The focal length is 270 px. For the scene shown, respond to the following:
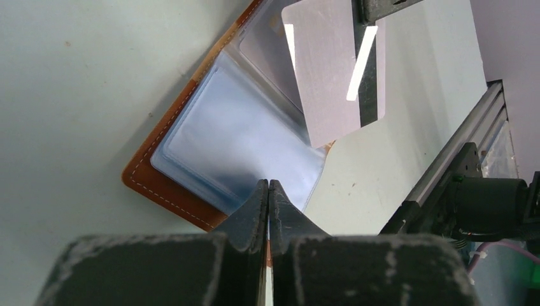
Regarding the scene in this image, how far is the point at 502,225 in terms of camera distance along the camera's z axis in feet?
0.871

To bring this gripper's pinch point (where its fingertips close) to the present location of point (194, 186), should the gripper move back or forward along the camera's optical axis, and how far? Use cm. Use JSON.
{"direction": "back", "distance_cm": 2.1}

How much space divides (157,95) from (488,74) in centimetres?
59.2

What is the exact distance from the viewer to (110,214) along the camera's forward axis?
0.378ft

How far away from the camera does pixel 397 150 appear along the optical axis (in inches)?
10.29

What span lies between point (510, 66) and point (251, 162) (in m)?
0.555

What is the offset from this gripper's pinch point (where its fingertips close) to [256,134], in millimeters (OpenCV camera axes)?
(-7, -28, 2)

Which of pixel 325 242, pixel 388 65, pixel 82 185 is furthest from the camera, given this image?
pixel 388 65

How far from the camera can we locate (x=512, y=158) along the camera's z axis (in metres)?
0.510

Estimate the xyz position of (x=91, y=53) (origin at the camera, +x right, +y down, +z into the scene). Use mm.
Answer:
(-75, -42, 113)

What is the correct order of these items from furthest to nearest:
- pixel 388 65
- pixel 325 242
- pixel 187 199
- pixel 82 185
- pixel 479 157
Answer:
1. pixel 479 157
2. pixel 388 65
3. pixel 187 199
4. pixel 82 185
5. pixel 325 242

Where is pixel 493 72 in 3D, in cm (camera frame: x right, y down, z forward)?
(40.1, -14.6, 48.9)

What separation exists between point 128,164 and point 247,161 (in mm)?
57

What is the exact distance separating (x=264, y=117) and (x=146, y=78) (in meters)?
0.063

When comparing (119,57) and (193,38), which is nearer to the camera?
(119,57)

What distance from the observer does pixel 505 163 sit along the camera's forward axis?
0.477 m

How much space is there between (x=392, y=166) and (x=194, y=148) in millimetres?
195

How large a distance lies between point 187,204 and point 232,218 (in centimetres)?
4.7

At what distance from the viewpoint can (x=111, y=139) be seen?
117mm

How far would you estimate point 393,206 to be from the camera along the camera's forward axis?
0.829ft

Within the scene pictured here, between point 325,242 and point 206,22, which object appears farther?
point 206,22

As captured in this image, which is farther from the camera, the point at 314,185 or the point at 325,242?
the point at 314,185

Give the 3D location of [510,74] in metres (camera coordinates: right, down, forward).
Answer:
(0.418, -0.139, 0.475)

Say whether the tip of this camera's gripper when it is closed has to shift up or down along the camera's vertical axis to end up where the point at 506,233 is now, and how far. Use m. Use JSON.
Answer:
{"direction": "down", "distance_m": 0.059}

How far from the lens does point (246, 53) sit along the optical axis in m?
0.149

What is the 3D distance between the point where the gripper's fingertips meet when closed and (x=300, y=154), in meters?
0.033

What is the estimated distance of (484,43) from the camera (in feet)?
1.566
